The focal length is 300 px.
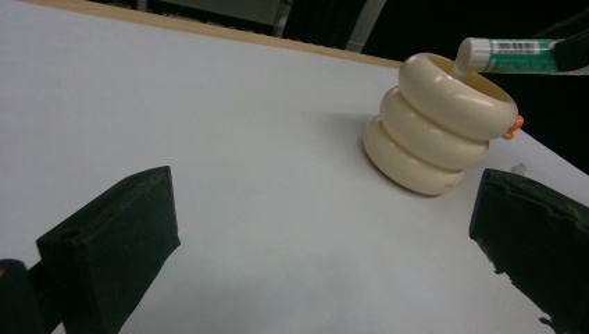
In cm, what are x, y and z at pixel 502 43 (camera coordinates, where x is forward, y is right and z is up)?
(23.4, 16.3, 9.7)

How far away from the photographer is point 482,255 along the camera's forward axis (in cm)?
24.3

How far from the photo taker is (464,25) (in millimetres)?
1036

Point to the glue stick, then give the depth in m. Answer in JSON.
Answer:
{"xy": [516, 57], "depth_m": 0.230}

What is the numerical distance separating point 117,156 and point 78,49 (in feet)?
0.47

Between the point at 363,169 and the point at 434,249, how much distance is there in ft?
0.29

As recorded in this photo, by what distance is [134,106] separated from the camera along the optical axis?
22.9 centimetres

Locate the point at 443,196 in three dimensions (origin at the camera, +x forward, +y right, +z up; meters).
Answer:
(0.291, 0.144, -0.029)

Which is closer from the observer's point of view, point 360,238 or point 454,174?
point 360,238

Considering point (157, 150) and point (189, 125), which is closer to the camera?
point (157, 150)

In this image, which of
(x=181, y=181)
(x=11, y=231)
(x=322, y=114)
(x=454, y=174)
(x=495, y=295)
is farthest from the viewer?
(x=322, y=114)

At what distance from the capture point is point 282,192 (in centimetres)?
21.6

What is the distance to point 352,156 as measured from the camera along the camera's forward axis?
0.29 m

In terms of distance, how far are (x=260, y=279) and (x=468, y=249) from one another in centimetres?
17.9

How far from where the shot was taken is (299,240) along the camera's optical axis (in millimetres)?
189

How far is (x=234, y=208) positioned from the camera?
0.19 metres

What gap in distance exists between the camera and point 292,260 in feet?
0.58

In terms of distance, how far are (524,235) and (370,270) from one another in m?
0.13
